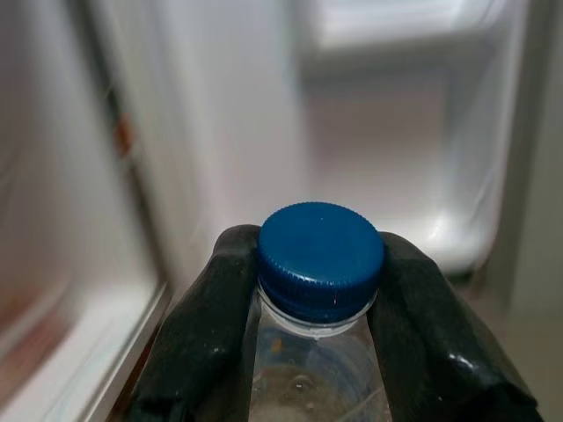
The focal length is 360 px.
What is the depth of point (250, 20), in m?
0.32
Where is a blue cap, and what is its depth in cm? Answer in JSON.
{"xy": [319, 250], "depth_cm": 7.5}
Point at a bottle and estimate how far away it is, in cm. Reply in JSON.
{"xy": [332, 235], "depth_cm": 7.9}
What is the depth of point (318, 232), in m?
0.08
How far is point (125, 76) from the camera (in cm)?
33.6
